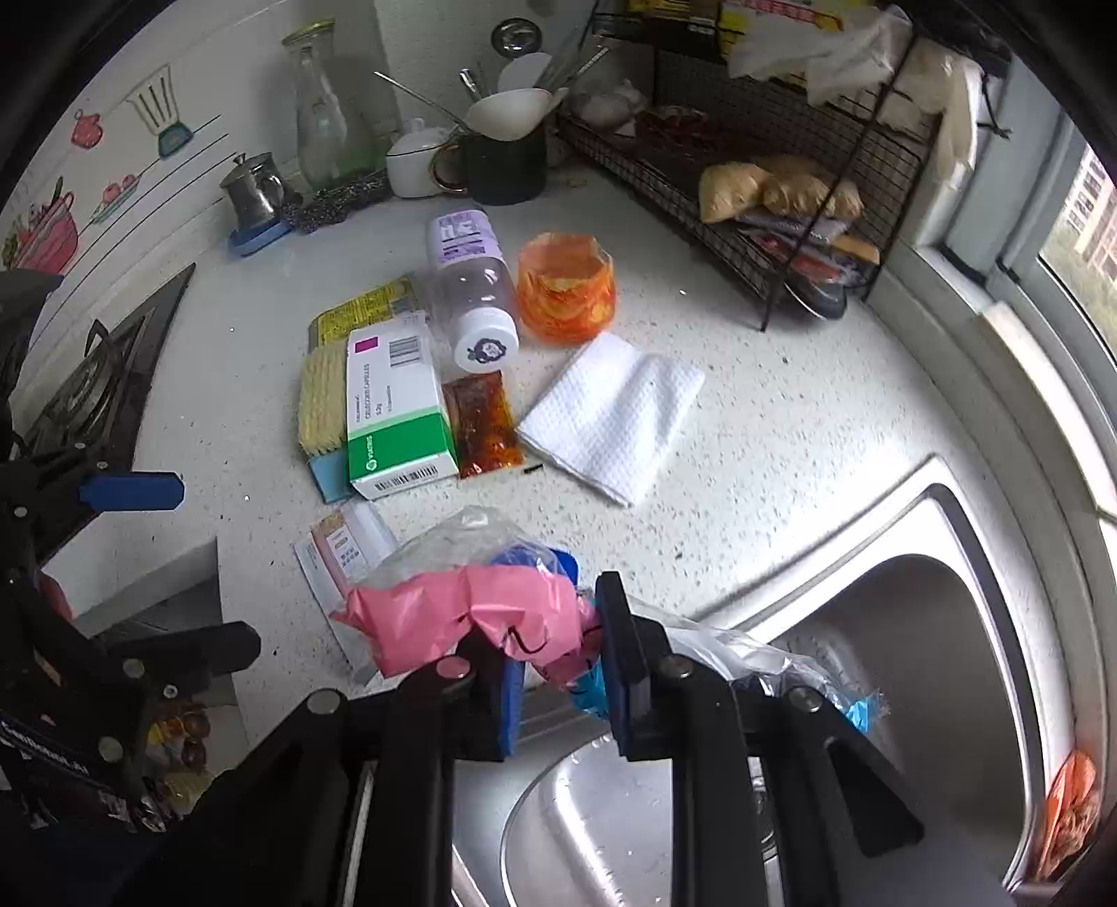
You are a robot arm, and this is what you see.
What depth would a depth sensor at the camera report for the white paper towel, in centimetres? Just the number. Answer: 23.8
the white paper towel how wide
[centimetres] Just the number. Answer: 7.4
